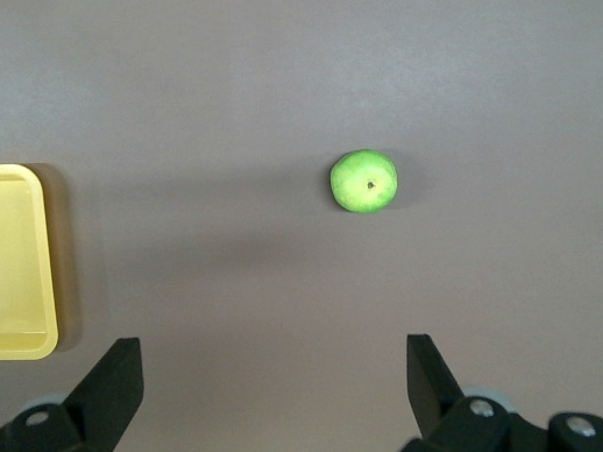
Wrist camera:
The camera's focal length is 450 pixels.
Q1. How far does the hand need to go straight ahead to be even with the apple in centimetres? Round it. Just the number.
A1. 35

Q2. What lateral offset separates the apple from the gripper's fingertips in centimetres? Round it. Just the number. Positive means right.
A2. 8

